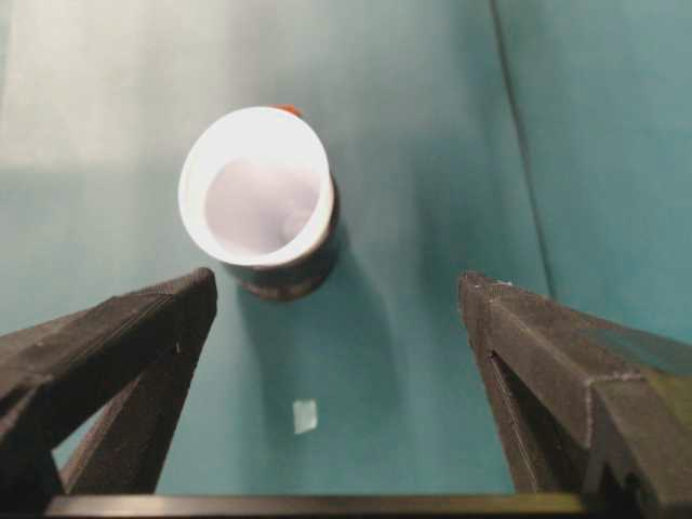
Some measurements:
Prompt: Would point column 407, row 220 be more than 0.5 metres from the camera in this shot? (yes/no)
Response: No

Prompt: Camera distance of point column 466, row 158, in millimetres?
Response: 428 millimetres

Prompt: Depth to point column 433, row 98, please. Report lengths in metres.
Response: 0.442 metres

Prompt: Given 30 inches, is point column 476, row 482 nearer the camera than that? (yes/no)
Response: Yes

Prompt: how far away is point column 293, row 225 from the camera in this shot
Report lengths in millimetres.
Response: 393 millimetres

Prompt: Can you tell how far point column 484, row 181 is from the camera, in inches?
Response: 16.6 inches

